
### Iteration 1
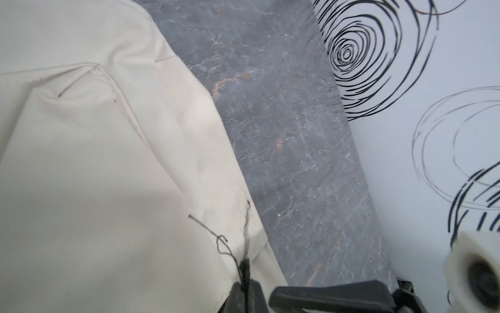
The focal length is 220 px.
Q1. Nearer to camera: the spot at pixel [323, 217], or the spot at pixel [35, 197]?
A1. spot at pixel [35, 197]

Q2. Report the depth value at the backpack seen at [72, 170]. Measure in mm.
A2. 122


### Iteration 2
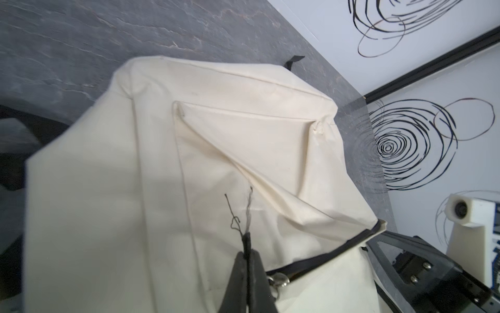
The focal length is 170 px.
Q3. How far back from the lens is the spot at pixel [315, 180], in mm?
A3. 238

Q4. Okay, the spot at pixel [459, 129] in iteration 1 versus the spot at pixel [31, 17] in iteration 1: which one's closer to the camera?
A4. spot at pixel [31, 17] in iteration 1


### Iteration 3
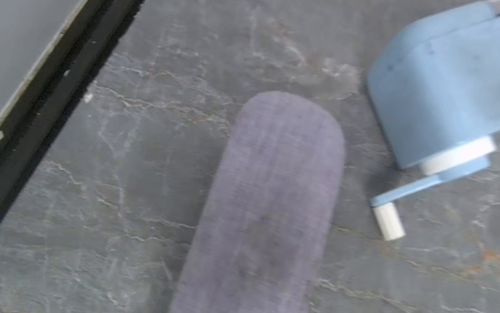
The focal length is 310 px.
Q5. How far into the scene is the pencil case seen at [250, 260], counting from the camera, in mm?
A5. 136

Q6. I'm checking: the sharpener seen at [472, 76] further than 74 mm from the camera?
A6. Yep.

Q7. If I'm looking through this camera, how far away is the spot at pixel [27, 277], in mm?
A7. 158

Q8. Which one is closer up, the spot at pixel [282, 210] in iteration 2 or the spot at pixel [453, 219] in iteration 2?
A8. spot at pixel [282, 210] in iteration 2

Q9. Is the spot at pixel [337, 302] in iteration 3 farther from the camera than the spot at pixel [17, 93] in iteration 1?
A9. Yep.

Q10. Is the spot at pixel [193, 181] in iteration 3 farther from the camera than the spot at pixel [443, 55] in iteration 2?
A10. Nope.

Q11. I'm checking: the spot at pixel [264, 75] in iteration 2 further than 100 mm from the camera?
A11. Yep.

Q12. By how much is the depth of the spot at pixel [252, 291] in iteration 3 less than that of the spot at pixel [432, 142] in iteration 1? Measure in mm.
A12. 309

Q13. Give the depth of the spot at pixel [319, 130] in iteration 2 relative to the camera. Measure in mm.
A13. 281

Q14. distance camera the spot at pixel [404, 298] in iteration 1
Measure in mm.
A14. 154

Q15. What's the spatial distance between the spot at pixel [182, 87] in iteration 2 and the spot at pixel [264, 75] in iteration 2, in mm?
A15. 97

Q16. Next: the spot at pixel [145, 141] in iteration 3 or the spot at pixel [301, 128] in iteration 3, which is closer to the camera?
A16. spot at pixel [301, 128] in iteration 3

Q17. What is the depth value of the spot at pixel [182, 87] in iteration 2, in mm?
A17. 163

